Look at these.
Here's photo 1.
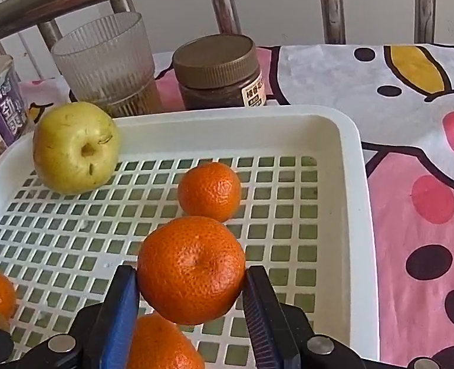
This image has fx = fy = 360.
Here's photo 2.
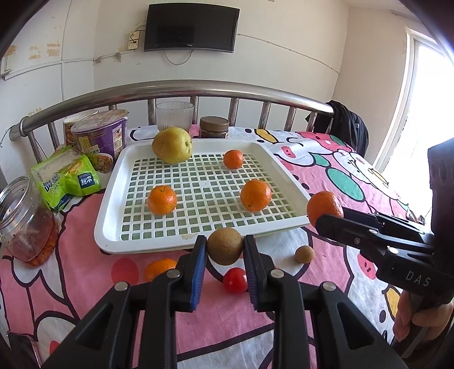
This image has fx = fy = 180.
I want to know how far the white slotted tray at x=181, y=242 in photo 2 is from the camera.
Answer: Approximately 17.4 cm.
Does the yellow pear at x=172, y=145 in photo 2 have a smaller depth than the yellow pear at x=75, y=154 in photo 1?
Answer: No.
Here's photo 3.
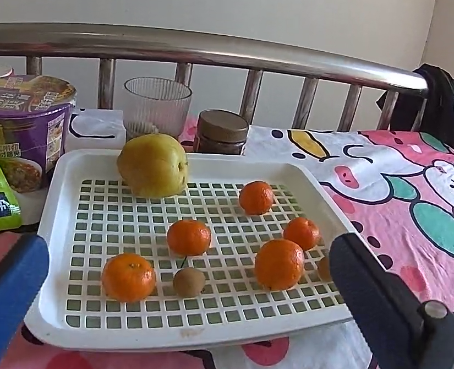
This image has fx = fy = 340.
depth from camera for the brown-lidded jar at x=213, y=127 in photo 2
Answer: Approximately 37.2 cm.
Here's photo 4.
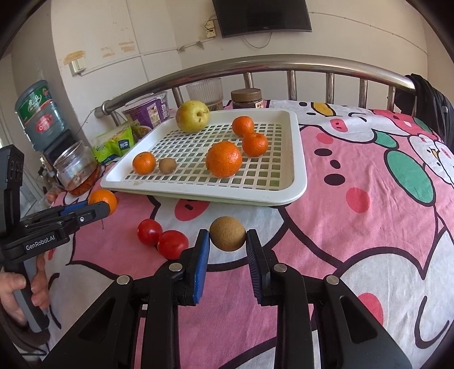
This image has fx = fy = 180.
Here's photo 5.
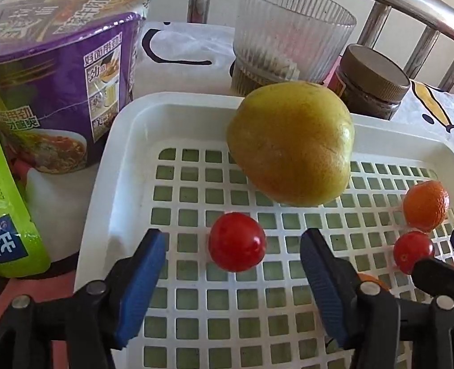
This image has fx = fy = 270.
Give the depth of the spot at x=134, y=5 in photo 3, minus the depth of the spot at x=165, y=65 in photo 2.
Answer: 26.1 cm.
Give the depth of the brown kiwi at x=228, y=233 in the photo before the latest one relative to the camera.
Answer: Approximately 11.5 cm.
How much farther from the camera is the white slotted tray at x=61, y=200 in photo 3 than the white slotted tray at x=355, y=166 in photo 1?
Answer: 9.4 cm.
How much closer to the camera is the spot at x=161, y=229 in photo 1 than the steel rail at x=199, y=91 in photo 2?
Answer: 36.0 cm.
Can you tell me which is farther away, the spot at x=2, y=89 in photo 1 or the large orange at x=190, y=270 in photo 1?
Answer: The spot at x=2, y=89 in photo 1.
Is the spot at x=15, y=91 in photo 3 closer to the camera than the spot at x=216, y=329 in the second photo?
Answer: No.
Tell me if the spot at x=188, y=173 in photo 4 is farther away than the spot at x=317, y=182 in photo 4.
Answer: Yes.
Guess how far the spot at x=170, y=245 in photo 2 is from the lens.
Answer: Approximately 17.0 cm.
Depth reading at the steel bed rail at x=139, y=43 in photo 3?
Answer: Approximately 52.8 cm.
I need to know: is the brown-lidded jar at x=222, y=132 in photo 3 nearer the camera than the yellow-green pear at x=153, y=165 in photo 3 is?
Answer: No.
